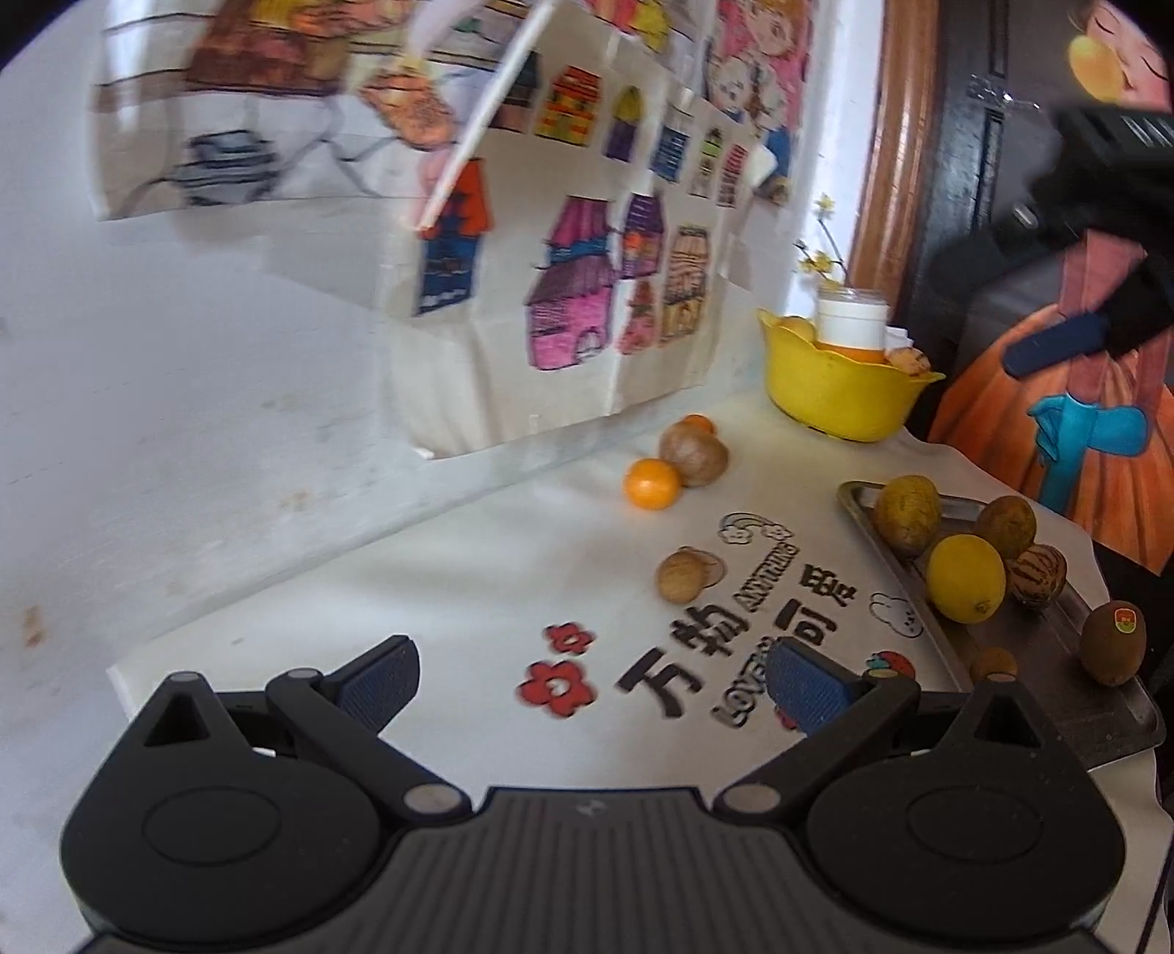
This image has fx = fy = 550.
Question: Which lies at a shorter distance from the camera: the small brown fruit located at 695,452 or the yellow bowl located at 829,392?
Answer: The small brown fruit.

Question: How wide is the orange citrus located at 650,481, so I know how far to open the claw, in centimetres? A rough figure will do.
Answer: 4cm.

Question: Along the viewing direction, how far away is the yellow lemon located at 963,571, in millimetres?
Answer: 275mm.

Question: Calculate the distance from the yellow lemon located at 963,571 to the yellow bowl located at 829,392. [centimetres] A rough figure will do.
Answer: 28cm.

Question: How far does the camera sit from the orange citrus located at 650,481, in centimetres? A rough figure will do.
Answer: 35cm.

